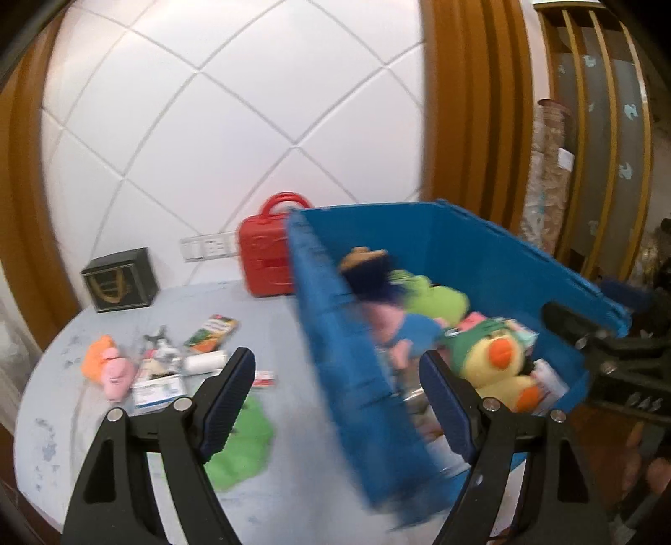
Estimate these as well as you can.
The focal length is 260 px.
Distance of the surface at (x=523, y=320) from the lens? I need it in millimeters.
It's about 381 millimeters away.
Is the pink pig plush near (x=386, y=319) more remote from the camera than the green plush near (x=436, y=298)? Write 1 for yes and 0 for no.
0
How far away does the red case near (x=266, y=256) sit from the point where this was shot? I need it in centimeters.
Somewhere near 67.5 centimeters.
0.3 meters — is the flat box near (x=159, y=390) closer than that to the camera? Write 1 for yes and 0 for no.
0
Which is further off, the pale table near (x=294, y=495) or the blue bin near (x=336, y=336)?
The pale table lies farther out.
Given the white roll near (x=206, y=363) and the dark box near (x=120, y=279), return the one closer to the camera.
The white roll is nearer the lens.
